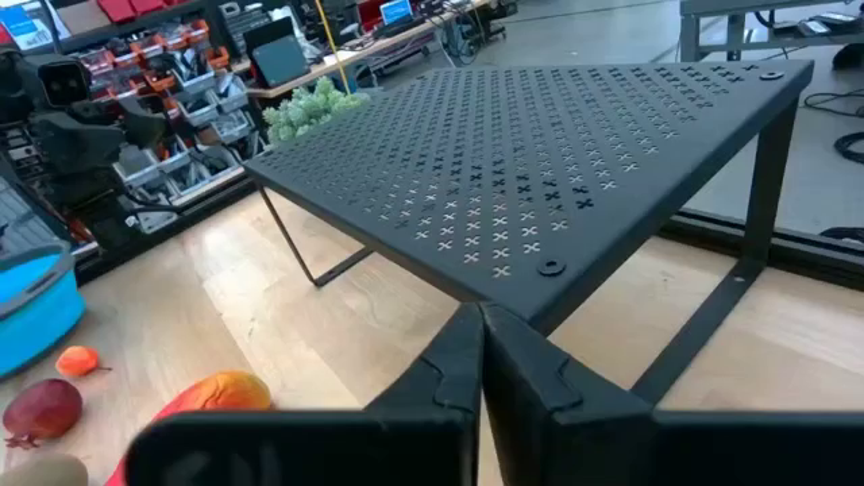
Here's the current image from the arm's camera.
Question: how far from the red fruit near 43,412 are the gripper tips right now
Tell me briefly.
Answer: 41.9 centimeters, roughly.

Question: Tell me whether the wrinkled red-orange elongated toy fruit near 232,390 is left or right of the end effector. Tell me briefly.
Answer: Left, judging by the image.

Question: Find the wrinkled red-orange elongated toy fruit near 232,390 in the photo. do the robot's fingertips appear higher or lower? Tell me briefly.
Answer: In the photo, the robot's fingertips appear higher than the wrinkled red-orange elongated toy fruit near 232,390.

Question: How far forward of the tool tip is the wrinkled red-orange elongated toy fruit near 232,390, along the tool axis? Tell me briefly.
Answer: About 13.5 centimeters.

